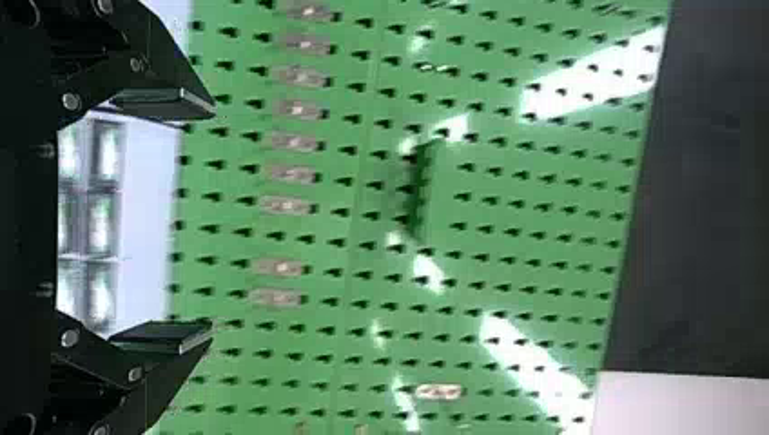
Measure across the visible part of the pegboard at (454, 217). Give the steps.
Physical size ≈ 77.0 cm
Edge pixels: (176, 217), (626, 217)
Apparent size = 626 - 176 = 450 px
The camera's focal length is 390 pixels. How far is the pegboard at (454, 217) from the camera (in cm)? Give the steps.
Distance = focal length * physical size / apparent size = 390 * 77.0 / 450 = 66.7 cm
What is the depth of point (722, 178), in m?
0.81
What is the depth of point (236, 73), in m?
0.59
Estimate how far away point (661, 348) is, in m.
0.82
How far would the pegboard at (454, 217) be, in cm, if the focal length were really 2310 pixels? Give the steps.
Distance = focal length * physical size / apparent size = 2310 * 77.0 / 450 = 395.3 cm
